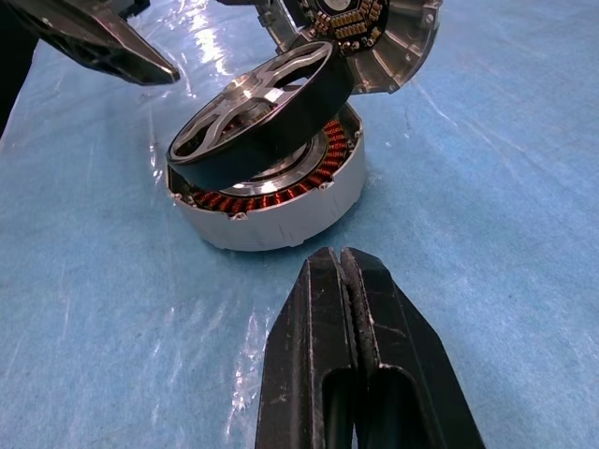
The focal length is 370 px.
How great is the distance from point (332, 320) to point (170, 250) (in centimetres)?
12.3

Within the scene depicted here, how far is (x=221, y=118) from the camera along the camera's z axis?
14.8 cm

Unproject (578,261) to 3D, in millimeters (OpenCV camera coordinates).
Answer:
(101, 13, 133)

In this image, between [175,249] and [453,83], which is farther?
[453,83]

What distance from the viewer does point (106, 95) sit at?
29.6cm

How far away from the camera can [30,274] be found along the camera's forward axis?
0.18 m

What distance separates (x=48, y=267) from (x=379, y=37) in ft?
0.61

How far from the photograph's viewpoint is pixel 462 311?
12.9 cm

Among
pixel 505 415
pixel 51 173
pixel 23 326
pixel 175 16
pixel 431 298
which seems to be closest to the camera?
pixel 505 415

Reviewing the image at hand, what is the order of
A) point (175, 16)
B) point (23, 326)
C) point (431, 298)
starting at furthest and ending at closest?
point (175, 16)
point (23, 326)
point (431, 298)

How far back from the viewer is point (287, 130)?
11.2 centimetres

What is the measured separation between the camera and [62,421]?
12.8 cm

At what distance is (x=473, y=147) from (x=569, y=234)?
61 mm

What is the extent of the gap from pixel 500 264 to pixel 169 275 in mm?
134

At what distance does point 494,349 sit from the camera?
119mm

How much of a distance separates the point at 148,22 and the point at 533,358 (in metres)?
0.45

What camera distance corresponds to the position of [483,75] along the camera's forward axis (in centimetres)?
22.1

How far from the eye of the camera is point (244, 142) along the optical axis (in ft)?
0.36

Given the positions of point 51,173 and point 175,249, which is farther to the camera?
point 51,173

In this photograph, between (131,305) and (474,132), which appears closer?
(131,305)

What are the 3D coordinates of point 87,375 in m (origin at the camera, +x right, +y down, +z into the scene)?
(-0.080, 0.057, 0.138)

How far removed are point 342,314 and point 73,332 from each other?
13.4 centimetres

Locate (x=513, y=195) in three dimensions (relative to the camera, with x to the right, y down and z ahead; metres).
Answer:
(0.091, -0.013, 0.158)
